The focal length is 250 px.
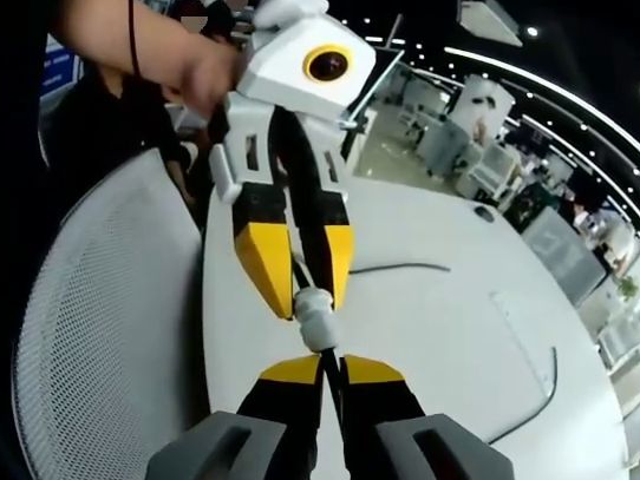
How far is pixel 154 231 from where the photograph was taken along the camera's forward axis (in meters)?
0.263

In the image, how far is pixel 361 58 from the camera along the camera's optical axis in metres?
0.122

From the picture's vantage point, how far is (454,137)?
3012 mm

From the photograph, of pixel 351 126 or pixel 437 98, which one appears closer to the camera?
pixel 351 126

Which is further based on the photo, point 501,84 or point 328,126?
point 501,84

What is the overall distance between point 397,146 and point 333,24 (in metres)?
4.444

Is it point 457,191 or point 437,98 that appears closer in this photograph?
point 457,191

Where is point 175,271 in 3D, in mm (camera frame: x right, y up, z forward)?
(-193, -43, 292)

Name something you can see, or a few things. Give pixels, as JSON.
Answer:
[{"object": "black cable", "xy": [330, 370]}]

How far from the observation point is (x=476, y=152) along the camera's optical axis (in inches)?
109.33

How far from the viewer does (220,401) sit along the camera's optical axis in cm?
20.7

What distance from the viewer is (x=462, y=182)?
290.5 centimetres

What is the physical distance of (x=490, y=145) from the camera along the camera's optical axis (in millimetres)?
2307

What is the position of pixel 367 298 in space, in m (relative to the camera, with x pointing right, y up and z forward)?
(0.074, -0.092, 0.378)

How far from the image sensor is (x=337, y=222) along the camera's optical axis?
0.477 feet

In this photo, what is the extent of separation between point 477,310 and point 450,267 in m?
0.123

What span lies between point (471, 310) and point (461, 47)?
557.4 cm

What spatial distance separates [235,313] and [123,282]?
0.146 metres
